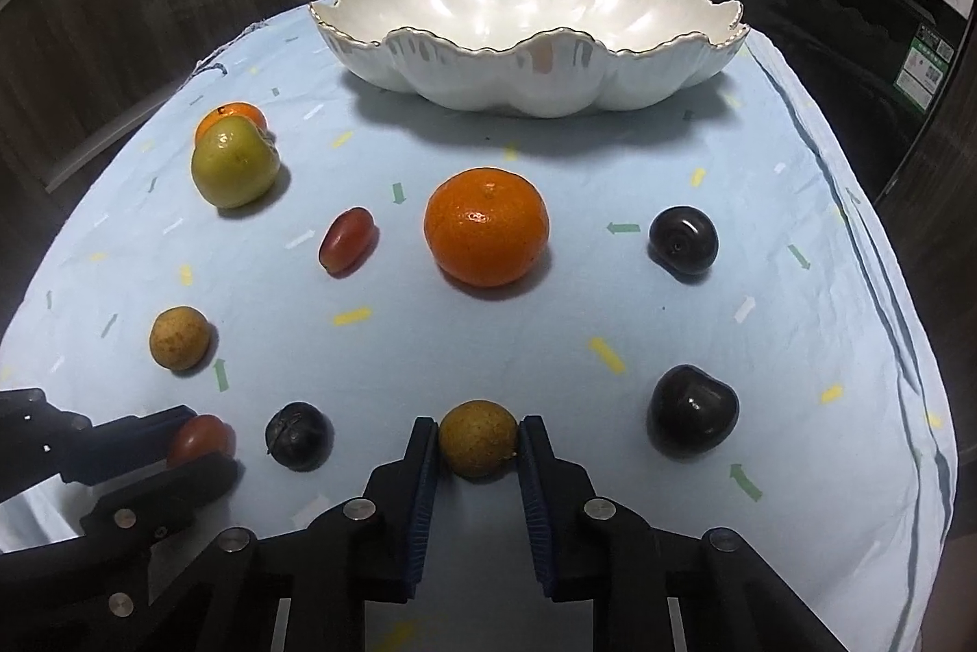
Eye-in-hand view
To tow the speckled tan fruit at pixel (179, 339) toward the nearer side edge of the picture, do you pull it right?
Answer:
No.
Would the speckled tan fruit at pixel (179, 339) sit on the right once the photo is rotated through 180 degrees?
Answer:
Yes.
Which side of the photo, top or bottom, should a crop start from so that the green apple-like fruit at pixel (236, 169) disappears before the small tan round fruit at pixel (477, 438)?
Answer:
Top.
If someone looked at this image through the back of the sheet, on which side of the green apple-like fruit at pixel (236, 169) would they see the large orange mandarin at pixel (487, 225), left or right?
Answer:
Left.
Which word wrongly describes where the small tan round fruit at pixel (477, 438) is relative to the green apple-like fruit at pixel (236, 169), left or right?
Answer:
Left.
